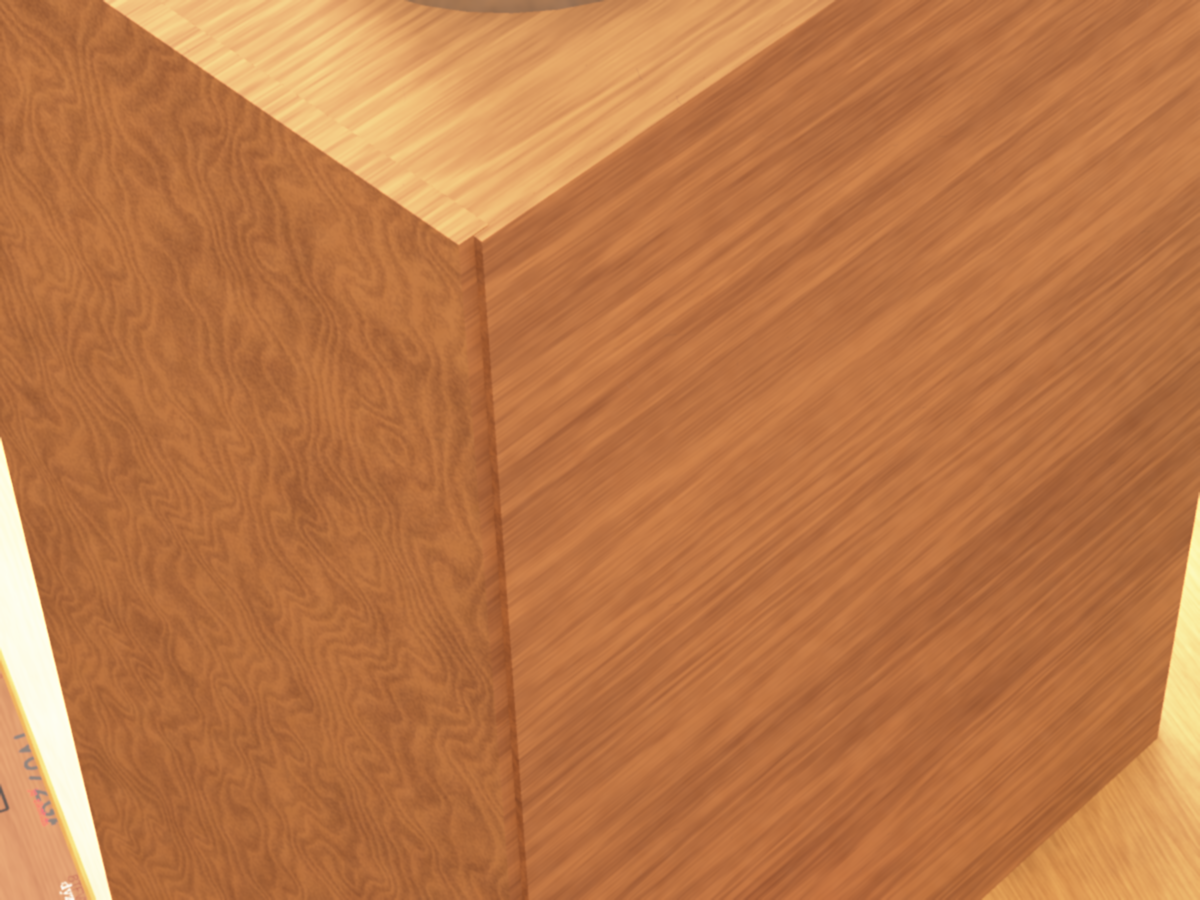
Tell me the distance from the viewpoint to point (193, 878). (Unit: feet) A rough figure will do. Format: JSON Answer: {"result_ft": 5}
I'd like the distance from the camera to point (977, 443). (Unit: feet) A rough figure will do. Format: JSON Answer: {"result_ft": 4}
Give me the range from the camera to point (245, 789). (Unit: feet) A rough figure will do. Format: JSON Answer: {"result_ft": 4}
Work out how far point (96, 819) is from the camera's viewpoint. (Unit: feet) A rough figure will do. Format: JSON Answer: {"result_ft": 5}
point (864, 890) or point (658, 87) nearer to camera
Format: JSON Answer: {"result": "point (658, 87)"}
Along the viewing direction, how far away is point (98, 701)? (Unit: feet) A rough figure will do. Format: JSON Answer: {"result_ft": 4}
